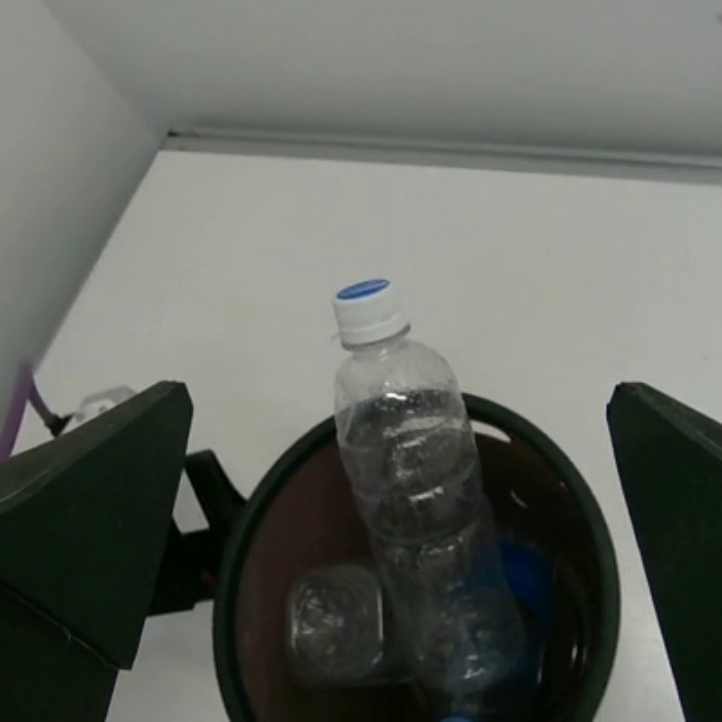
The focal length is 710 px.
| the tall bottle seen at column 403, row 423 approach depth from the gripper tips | 8 cm |
